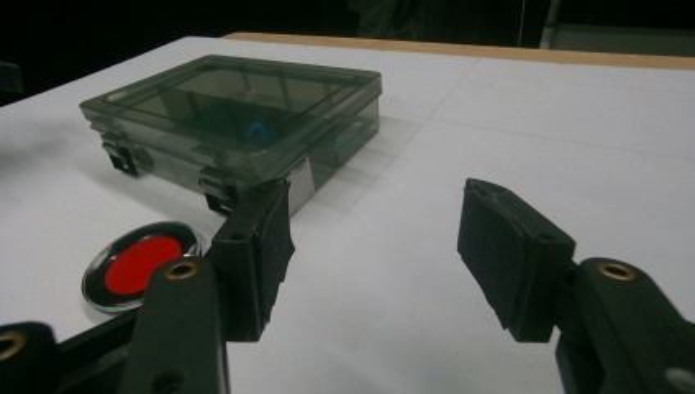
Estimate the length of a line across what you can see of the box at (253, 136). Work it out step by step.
Physical size ≈ 20.7 cm
Opposite edges: (89, 120), (360, 147)
Size in the image = √((360 - 89)² + (147 - 120)²) = 272 px
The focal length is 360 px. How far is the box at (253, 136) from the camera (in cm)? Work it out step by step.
Distance from the camera = focal length · physical size / size in the image = 360 · 20.7 / 272 = 27.4 cm
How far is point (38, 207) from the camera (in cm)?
26.0
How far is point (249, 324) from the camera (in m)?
0.078
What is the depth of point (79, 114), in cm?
39.6
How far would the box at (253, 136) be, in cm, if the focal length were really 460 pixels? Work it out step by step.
Distance from the camera = focal length · physical size / size in the image = 460 · 20.7 / 272 = 35.0 cm
